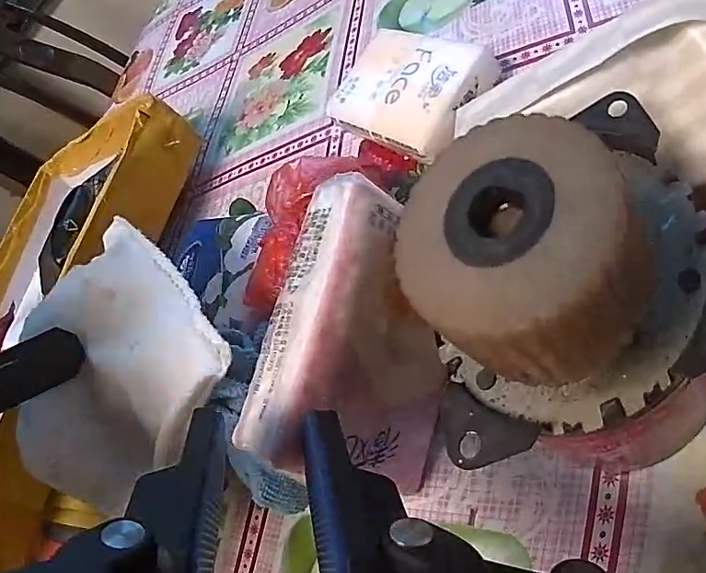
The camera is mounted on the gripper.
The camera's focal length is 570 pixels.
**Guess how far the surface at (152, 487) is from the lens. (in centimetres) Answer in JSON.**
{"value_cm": 8.9}

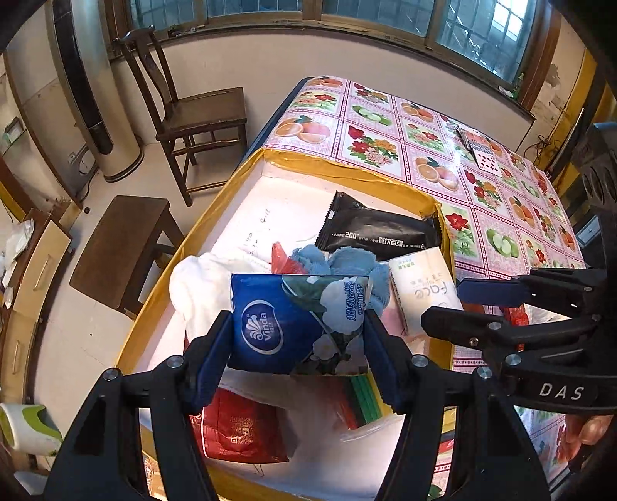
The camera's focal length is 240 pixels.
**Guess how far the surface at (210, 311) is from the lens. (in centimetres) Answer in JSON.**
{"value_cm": 14.2}

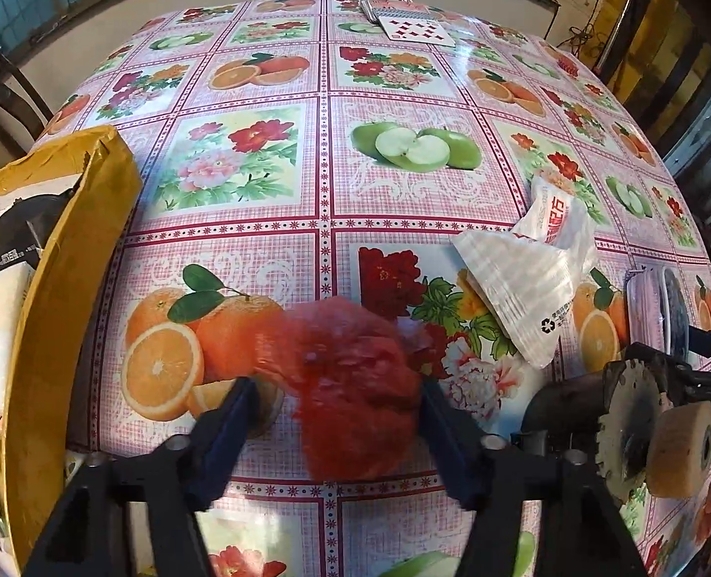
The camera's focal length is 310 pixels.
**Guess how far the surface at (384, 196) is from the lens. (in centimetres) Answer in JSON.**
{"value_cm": 16.1}

